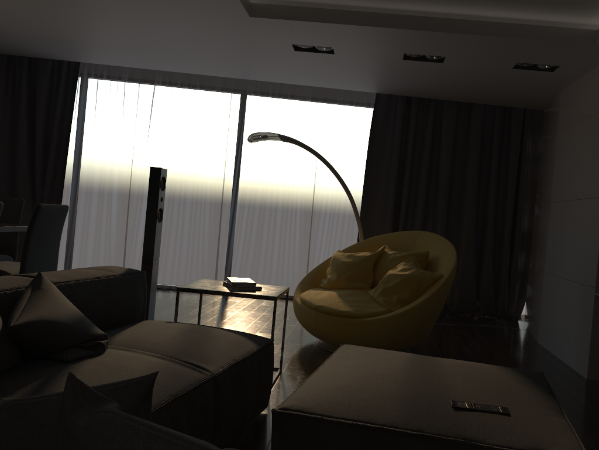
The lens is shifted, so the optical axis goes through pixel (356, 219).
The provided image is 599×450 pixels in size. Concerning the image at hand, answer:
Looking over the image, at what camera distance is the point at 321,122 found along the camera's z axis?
631cm

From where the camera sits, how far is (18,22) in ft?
14.8

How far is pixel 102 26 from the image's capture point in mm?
4399

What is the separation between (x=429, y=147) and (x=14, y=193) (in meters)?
4.81

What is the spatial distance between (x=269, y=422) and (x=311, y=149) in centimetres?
291

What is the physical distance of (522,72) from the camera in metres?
4.63

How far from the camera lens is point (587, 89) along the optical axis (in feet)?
14.5

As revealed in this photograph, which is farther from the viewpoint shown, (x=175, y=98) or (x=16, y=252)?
(x=175, y=98)

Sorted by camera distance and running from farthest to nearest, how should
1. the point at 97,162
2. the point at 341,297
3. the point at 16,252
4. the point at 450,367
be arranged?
1. the point at 97,162
2. the point at 16,252
3. the point at 341,297
4. the point at 450,367

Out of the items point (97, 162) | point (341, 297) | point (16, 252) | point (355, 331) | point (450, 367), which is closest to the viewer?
point (450, 367)

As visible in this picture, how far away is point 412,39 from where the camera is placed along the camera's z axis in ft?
13.3

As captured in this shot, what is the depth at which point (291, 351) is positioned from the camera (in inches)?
156

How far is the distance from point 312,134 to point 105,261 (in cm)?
292

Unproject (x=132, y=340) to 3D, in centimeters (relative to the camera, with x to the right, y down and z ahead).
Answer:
(-99, 53, 227)

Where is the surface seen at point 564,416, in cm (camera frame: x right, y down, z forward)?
(80, 75, 198)

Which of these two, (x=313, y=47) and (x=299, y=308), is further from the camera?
(x=313, y=47)

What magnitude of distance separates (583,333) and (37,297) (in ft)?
12.2

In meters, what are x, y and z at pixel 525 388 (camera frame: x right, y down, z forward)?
(0.71, 0.71, 2.18)

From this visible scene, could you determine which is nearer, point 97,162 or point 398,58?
point 398,58

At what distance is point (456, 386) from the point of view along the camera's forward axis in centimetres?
203

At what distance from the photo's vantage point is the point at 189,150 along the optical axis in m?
6.16

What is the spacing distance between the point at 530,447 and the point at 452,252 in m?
2.57

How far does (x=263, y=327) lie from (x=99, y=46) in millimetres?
3153
